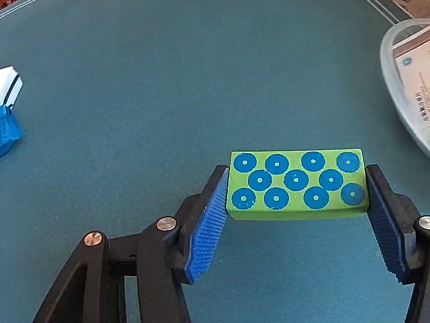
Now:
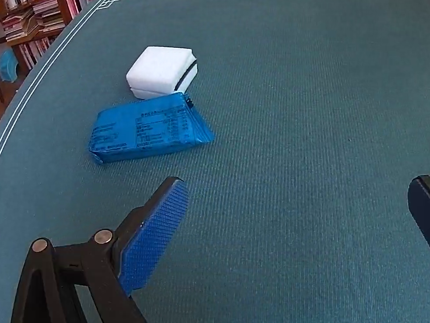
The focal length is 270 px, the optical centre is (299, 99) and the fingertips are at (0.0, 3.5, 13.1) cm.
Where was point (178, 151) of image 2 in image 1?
[8, 151]
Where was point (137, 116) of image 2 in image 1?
out of view
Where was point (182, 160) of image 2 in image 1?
[13, 157]
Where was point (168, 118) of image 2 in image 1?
out of view
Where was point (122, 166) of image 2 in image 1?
out of view
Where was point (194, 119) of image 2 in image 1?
[11, 122]
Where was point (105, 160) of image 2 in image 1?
out of view
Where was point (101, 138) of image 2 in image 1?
out of view
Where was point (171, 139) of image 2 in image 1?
out of view
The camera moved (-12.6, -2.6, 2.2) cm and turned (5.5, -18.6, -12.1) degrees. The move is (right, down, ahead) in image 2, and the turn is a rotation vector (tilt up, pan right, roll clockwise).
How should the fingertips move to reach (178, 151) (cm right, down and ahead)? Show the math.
Same point in image 1: (8, 151)
Lens distortion: too large to triangulate
Depth ≈ 18.4 cm
Right of the camera ≈ -9.0 cm
Down from the camera ≈ 3.9 cm
From the fingertips = (right, down, depth) − fingertips = (-9.0, 3.9, 18.4) − (0.0, 3.5, 13.1) = (-9.0, 0.4, 5.3) cm
Would closing now pinch that exact spot? no
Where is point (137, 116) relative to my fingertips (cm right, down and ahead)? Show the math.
Same point in image 1: out of view, so can't triangulate
Depth ≈ 17.5 cm
Right of the camera ≈ -12.1 cm
Down from the camera ≈ 1.2 cm
From the fingertips = (right, down, depth) − fingertips = (-12.1, 1.2, 17.5) − (0.0, 3.5, 13.1) = (-12.1, -2.3, 4.4) cm
Would closing now pinch that exact spot? no
